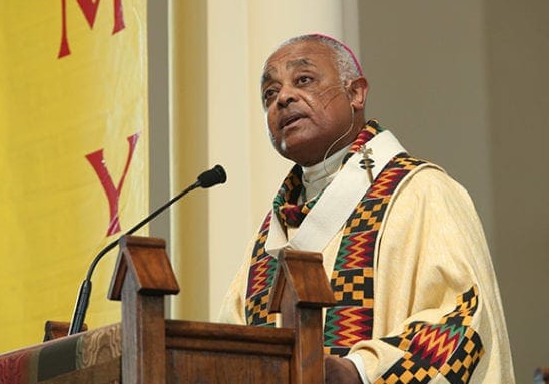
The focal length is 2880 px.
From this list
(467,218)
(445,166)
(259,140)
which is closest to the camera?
(467,218)

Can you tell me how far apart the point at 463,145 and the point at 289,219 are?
5.84 meters

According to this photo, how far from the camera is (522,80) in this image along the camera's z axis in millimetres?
15009

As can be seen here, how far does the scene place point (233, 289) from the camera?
8988 millimetres

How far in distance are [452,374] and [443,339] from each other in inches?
3.7

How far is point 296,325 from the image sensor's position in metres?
5.71

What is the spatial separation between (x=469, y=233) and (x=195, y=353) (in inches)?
96.7

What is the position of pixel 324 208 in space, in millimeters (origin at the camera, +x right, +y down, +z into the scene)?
(146, 47, 8454)

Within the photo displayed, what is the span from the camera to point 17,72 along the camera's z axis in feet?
45.3

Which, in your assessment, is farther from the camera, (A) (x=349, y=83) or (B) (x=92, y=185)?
(B) (x=92, y=185)

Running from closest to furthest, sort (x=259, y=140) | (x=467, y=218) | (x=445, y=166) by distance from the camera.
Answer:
1. (x=467, y=218)
2. (x=259, y=140)
3. (x=445, y=166)

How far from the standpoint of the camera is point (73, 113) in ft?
44.0

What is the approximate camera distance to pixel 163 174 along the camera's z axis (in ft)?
41.0

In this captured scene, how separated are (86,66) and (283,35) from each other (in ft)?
5.91

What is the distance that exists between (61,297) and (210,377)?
737 cm

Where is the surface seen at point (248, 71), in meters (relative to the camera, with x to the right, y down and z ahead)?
(-0.11, -0.52, 12.50)

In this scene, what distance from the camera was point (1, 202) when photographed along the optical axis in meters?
13.6

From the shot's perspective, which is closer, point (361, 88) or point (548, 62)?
point (361, 88)

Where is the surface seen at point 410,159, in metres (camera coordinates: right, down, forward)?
(0.41, -0.10, 8.69)

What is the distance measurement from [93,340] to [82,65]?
25.8 ft

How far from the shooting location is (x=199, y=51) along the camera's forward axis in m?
12.7

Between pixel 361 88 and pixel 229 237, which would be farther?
pixel 229 237

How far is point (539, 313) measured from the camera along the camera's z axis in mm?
14497
